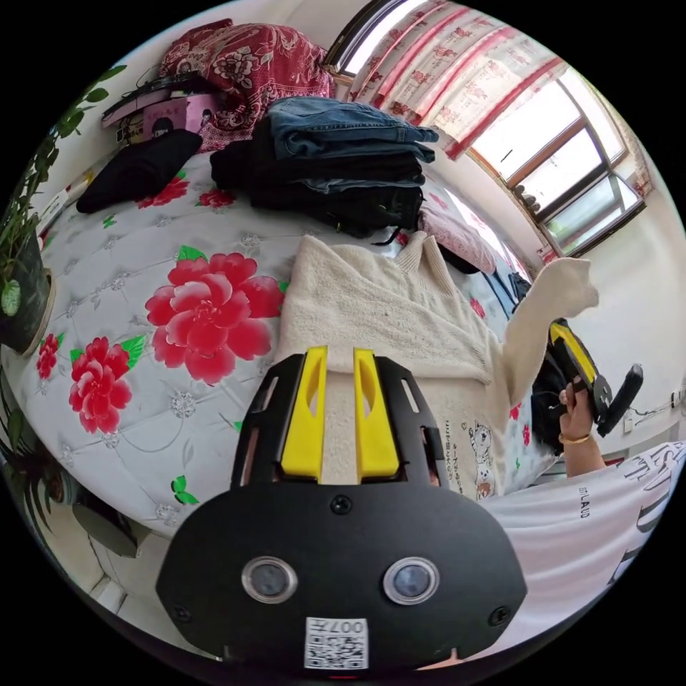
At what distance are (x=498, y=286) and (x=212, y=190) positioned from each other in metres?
1.084

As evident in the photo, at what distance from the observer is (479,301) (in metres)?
0.580

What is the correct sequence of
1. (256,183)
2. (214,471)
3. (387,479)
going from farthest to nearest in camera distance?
(256,183), (214,471), (387,479)

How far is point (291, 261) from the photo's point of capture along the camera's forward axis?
317mm

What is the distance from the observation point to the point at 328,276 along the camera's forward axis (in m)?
0.286

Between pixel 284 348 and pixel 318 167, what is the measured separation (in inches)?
12.39

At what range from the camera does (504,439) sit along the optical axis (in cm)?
41.0

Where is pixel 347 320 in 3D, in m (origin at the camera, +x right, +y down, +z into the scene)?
(0.003, -0.041, 0.293)

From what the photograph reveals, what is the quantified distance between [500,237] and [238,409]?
226.7 cm

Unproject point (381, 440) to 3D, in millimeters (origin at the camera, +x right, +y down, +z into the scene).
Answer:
(14, 35, 70)

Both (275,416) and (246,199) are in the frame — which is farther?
(246,199)

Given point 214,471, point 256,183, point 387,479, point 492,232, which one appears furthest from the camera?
point 492,232

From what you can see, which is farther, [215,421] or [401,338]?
[401,338]

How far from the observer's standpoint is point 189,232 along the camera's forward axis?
254mm

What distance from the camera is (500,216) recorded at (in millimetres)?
1288

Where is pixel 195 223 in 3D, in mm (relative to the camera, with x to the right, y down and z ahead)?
(-277, -229, 264)

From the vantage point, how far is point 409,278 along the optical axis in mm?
410

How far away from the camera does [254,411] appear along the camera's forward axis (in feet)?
0.258

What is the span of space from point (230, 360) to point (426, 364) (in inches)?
12.11

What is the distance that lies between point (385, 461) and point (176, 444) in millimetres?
246

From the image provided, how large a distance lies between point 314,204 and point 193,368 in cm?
34.2

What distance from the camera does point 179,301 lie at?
0.220m

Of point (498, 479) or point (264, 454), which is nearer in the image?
point (264, 454)
